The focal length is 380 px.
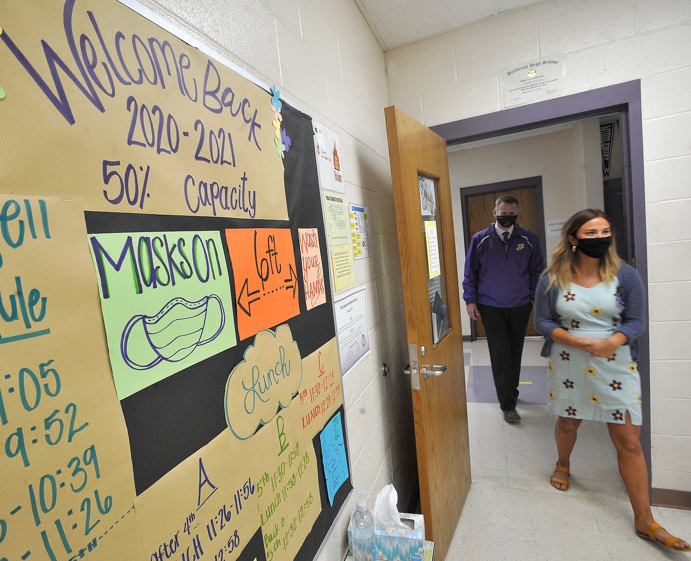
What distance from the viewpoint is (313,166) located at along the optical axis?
1100 millimetres

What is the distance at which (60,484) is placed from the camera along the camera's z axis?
0.41m

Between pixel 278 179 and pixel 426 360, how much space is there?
1.04 m

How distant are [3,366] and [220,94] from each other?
1.84ft

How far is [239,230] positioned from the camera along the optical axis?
2.39 feet

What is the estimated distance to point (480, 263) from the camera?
293 centimetres

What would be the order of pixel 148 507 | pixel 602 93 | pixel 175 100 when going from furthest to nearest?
pixel 602 93 > pixel 175 100 > pixel 148 507

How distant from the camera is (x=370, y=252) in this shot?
165 cm

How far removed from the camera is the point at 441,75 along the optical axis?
2104mm

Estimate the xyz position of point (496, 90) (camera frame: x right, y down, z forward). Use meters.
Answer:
(0.81, -1.01, 2.02)

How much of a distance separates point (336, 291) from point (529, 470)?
1.98 metres

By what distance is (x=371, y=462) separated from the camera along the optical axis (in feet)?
4.81

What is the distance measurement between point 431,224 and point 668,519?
1.85 meters

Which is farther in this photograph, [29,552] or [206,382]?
[206,382]

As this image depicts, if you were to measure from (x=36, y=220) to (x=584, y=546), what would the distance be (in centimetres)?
234

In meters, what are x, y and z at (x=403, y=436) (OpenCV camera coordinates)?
(0.31, 0.83, 2.01)

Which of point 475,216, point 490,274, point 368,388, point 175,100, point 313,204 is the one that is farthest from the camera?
point 475,216

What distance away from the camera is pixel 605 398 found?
179 cm

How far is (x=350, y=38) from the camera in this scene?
1.59 metres

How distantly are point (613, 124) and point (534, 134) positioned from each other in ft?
5.38

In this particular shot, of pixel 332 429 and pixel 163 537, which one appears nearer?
pixel 163 537

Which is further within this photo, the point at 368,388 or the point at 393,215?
the point at 393,215

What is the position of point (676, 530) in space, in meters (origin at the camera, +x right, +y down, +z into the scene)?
(1.56, 1.17, 1.78)
